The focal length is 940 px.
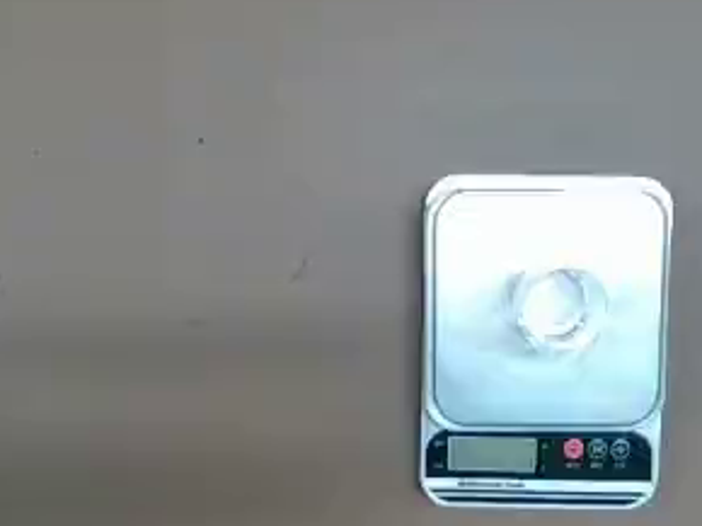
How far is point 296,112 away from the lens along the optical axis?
0.58 m

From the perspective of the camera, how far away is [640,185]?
555 millimetres

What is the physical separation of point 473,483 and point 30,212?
0.32 metres

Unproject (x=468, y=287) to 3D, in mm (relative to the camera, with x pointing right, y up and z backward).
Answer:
(69, -15, -552)

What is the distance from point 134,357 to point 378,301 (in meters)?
0.16

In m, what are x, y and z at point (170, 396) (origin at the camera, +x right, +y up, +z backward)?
(-0.115, -0.085, -0.594)

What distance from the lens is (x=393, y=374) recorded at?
58.7 cm

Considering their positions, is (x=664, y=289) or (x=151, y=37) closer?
(x=664, y=289)

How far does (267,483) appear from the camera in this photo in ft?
1.95

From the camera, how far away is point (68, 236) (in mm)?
594

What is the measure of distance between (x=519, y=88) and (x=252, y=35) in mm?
164

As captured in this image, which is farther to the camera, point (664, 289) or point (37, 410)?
point (37, 410)

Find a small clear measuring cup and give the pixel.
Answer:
(555,311)

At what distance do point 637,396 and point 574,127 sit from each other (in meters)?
0.17

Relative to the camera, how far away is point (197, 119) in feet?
1.93

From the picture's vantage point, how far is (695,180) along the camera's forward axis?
57.3cm

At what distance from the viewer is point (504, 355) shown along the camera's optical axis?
0.55 m
